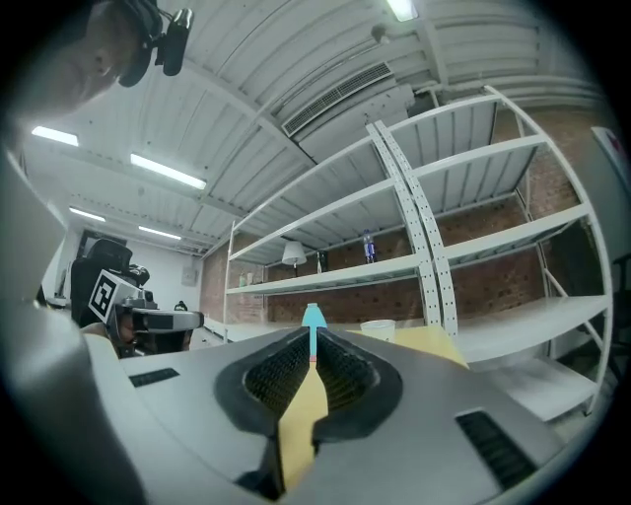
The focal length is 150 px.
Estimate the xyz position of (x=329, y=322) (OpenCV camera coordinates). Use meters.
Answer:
(0.173, 0.699, 1.429)

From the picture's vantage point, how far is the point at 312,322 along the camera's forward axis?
1.159 feet

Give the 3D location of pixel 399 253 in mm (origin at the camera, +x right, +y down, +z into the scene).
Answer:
(745, 7, 1172)

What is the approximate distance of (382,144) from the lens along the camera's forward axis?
2.446 ft

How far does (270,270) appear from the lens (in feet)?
7.270

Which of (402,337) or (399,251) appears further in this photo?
(399,251)

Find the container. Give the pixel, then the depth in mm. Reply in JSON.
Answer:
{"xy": [313, 318], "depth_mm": 359}

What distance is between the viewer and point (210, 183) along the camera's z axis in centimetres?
222.1

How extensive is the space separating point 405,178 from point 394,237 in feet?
2.252

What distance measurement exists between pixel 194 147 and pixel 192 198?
1026 millimetres

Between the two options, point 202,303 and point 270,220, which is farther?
point 202,303

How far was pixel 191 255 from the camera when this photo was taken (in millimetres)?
4716

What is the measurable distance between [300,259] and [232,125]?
186.7 centimetres

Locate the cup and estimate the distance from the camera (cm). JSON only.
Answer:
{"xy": [377, 328], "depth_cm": 27.5}

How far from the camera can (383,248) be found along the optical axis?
1.274 m

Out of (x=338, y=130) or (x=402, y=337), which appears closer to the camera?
(x=402, y=337)

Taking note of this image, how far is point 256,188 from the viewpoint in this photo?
256.1cm

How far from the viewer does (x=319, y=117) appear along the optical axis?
1.282 m

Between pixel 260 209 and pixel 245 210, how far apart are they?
6.498 feet
